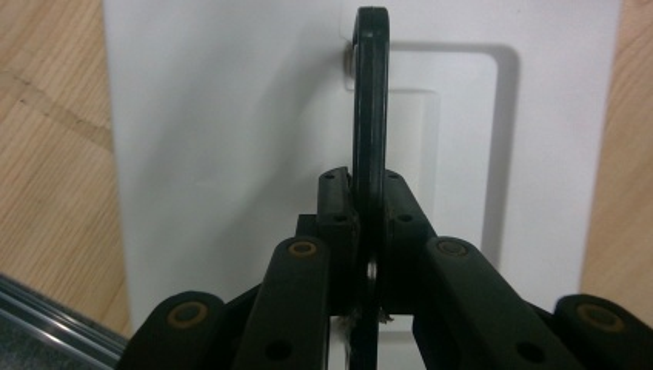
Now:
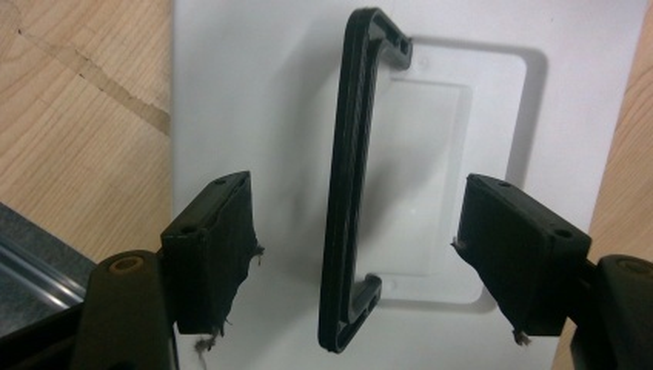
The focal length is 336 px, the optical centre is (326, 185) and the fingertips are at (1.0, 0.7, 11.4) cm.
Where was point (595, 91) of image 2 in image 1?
[574, 84]
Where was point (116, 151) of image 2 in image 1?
[68, 180]
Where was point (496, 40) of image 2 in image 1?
[461, 40]
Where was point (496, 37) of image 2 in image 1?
[461, 36]
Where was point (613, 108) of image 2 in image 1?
[596, 100]
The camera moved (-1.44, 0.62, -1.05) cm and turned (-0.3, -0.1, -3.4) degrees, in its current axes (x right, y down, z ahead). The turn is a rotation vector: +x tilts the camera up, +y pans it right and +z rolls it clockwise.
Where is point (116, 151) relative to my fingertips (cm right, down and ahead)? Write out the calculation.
Match in image 1: (68, 180)
Lens distortion: small
Without the rotation = (68, 180) rotated by (0.3, 0.1, 3.4) degrees = (70, 163)
Disparity in x = 70 − 116 = -46 px
Pixels from centre = 70 − 326 = -256 px
Depth = (focal length × move right − pixels from centre × move ahead) ÷ disparity = (336 × (-1.44) − (-256) × (-1.05)) ÷ (-46) = (-483.84 − 268.8) ÷ (-46) = -752.64 ÷ (-46) = 16.4 cm
Right of the camera ≈ -10.4 cm
Down from the camera ≈ -1.7 cm
Offset = (right, down, depth) − fingertips = (-10.4, -1.7, 16.4) − (1.0, 0.7, 11.4) = (-11.4, -2.4, 5.0) cm
Between the fingers? no
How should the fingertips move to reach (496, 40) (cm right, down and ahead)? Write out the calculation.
Match in image 1: (461, 40)
Lens distortion: small
Without the rotation = (461, 40) rotated by (0.3, 0.1, 3.4) degrees = (470, 46)
Disparity in x = 470 − 496 = -26 px
Pixels from centre = 470 − 326 = 144 px
Depth = (focal length × move right − pixels from centre × move ahead) ÷ disparity = (336 × (-1.44) − 144 × (-1.05)) ÷ (-26) = (-483.84 − (-151.2)) ÷ (-26) = -332.64 ÷ (-26) = 12.8 cm
Right of the camera = (x − centre x) × depth ÷ focal length = (496 − 326) × 12.8 ÷ 336 = 6.5 cm
Down from the camera = (y − centre y) × depth ÷ focal length = (40 − 185) × 12.8 ÷ 336 = -5.5 cm
Offset = (right, down, depth) − fingertips = (6.5, -5.5, 12.8) − (1.0, 0.7, 11.4) = (5.5, -6.2, 1.4) cm
Between the fingers? no
